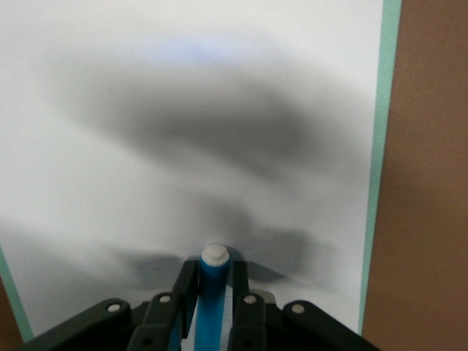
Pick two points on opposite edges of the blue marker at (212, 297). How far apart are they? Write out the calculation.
Real size: about 1.4 cm
Edge pixels: (198, 297), (224, 298)
Size in the image = sqrt((224 - 198)^2 + (298 - 297)^2) = 26 px
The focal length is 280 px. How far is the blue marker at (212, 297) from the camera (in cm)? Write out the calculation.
Depth = focal length * real size / size in the image = 280 * 1.4 / 26 = 15.1 cm
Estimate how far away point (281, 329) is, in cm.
10.7
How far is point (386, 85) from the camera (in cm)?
13.0
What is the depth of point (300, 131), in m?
0.138
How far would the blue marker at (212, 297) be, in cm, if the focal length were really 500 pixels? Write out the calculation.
Depth = focal length * real size / size in the image = 500 * 1.4 / 26 = 26.9 cm
